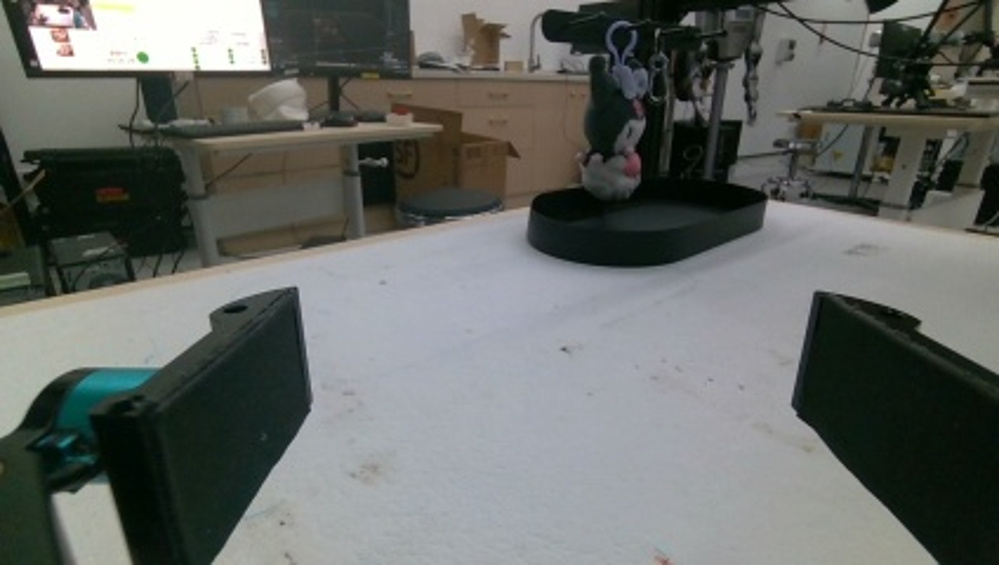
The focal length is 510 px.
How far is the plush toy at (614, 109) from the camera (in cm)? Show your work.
Physical size ≈ 13.8 cm
Opposite edges: (606, 199), (619, 58)
Size in pixels = √((619 − 606)² + (199 − 58)²) = 142 px
Distance = focal length × physical size ÷ size in pixels = 510 × 13.8 ÷ 142 = 49.6 cm
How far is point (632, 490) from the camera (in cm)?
18.5
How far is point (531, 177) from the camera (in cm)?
311.3
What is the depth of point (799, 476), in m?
0.192
